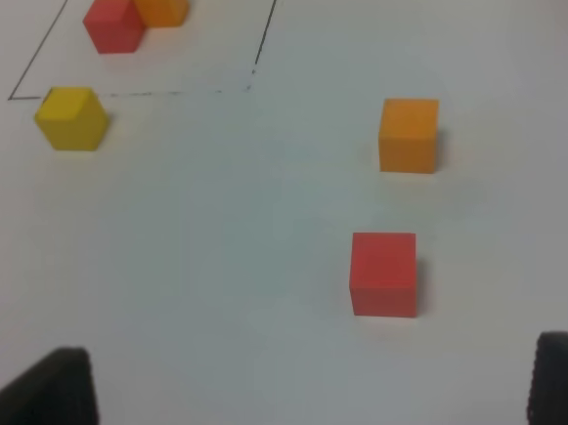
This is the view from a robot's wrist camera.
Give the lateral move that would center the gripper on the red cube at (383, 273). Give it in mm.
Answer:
63mm to the right
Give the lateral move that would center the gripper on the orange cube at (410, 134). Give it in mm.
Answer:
95mm to the right
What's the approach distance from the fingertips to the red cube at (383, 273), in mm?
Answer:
roughly 223mm
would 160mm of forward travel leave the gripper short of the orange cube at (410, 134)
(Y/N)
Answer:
Y
